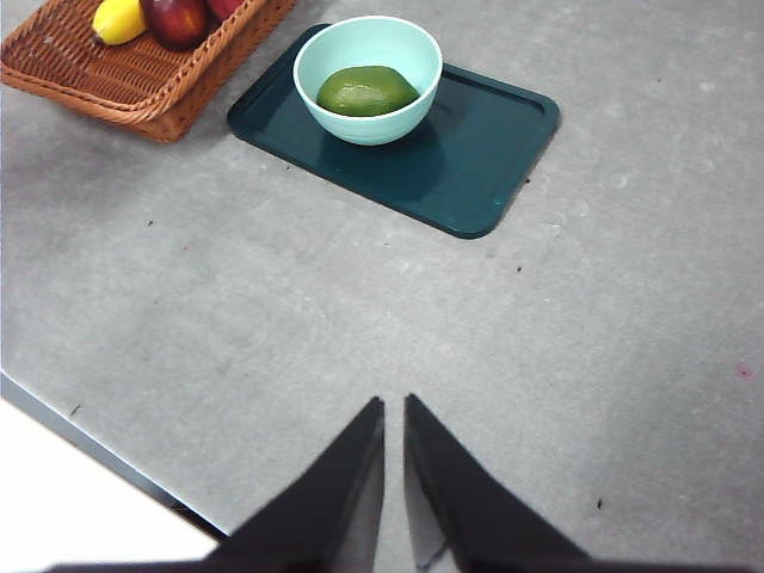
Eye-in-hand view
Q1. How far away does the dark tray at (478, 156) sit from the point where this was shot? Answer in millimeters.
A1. About 460 mm

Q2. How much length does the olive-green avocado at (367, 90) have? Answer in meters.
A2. About 0.080 m

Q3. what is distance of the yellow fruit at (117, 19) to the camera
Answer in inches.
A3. About 20.4 in

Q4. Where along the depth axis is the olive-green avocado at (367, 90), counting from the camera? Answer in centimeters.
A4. About 42.9 cm

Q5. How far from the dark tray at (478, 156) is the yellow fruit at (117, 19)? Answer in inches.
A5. About 14.6 in

